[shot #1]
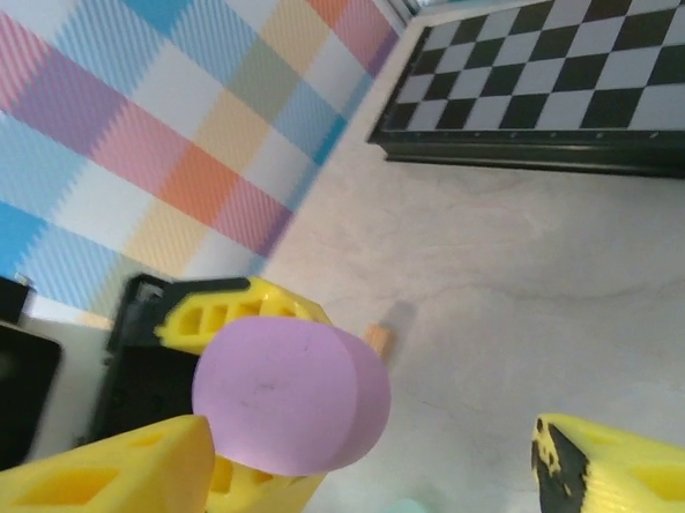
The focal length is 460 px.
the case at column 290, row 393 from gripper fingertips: 3.1 cm.
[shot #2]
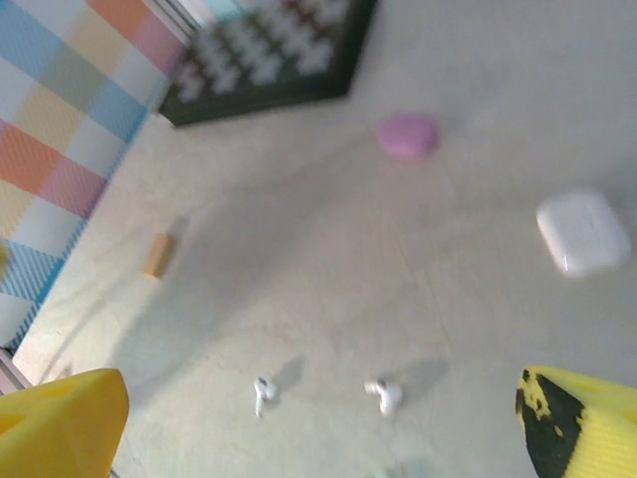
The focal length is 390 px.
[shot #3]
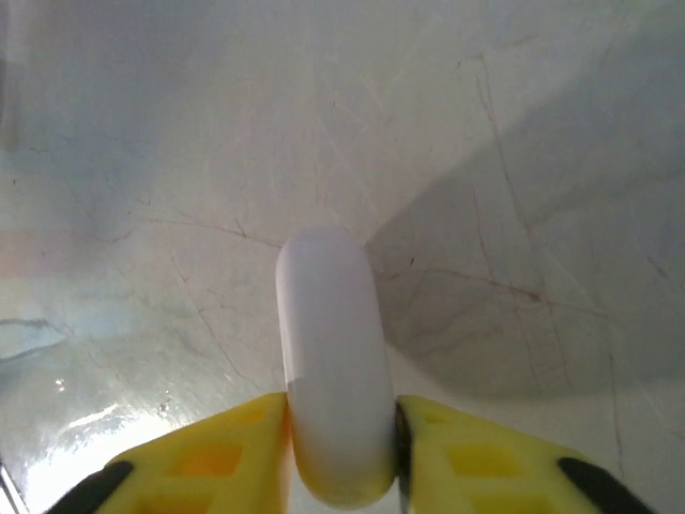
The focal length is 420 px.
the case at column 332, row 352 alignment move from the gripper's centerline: Left 0.2 cm, up 2.0 cm.
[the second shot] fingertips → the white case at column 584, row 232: 25.5 cm.
